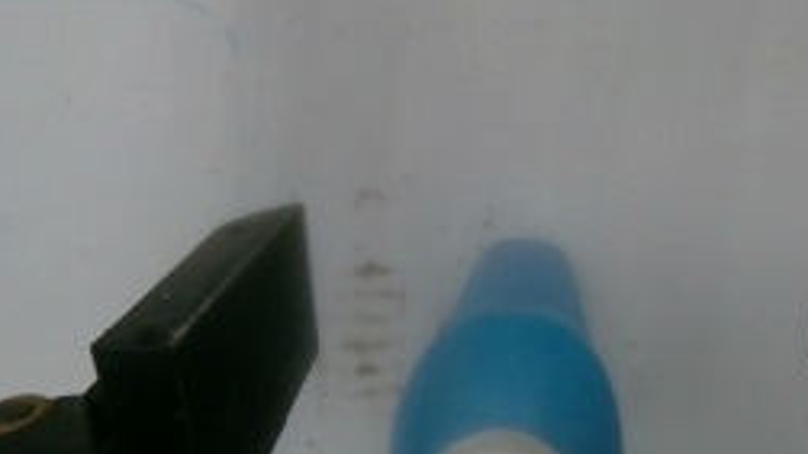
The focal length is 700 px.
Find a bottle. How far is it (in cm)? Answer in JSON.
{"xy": [510, 420], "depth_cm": 13.4}
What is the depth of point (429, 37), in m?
0.302
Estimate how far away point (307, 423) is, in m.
0.320
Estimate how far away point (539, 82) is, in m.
0.301
